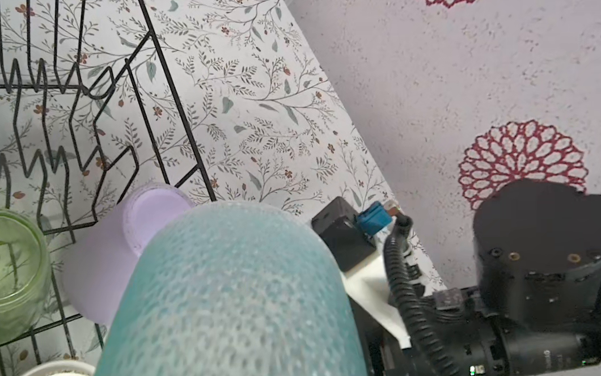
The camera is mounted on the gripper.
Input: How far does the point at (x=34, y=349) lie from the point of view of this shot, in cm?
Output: I'd say 28.3 cm.
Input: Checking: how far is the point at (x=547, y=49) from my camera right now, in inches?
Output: Approximately 25.1 in.
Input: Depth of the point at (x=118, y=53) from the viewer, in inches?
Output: Roughly 18.5 in from the viewpoint.
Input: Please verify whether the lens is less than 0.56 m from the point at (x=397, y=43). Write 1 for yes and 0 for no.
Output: 0
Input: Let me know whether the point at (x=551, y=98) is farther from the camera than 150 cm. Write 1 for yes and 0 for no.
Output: 0
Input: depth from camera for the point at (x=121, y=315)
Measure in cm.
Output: Close to 8.3 cm.
